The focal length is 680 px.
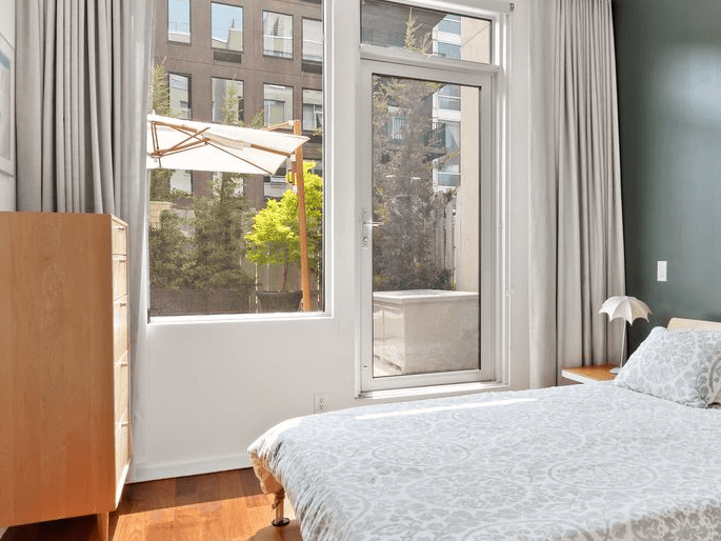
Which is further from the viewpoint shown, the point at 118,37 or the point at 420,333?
the point at 420,333

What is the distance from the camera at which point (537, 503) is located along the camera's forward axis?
68.3 inches

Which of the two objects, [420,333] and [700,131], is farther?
[420,333]

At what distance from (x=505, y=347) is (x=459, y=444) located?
6.48ft

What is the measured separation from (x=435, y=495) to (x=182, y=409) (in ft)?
7.06

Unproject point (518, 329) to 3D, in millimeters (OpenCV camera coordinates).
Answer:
(1020, 379, 4171)

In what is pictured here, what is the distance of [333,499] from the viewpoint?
1.88 metres

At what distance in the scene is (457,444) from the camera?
2294mm

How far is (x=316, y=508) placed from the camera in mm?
1943

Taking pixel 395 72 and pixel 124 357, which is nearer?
pixel 124 357

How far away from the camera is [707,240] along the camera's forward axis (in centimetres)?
348

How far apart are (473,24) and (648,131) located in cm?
130

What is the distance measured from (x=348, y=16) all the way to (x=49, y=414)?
2.54m

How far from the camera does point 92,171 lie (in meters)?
3.45

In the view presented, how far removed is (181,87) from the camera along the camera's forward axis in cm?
377

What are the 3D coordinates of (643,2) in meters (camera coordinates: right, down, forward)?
(1.79, -1.68, 4.03)

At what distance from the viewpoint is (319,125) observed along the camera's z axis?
3.95 meters

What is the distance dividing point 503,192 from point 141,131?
2.07 metres

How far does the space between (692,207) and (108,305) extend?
2.98 meters

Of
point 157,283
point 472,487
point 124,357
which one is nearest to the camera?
point 472,487

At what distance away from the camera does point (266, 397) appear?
380 cm

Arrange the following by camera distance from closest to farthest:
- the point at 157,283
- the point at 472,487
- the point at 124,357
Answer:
the point at 472,487 < the point at 124,357 < the point at 157,283

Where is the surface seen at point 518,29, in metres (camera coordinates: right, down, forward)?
(1.02, -1.52, 4.19)
